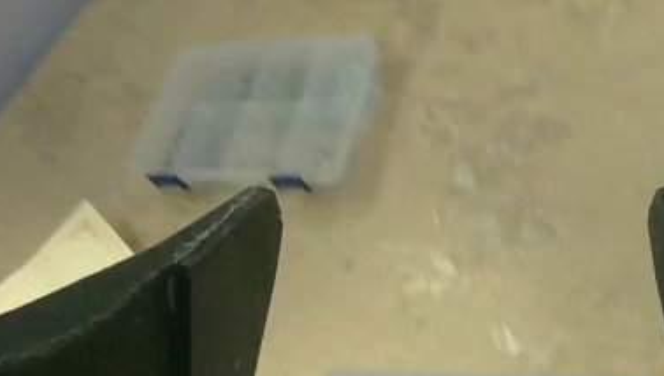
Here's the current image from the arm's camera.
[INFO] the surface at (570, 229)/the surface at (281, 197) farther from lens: The surface at (281, 197).
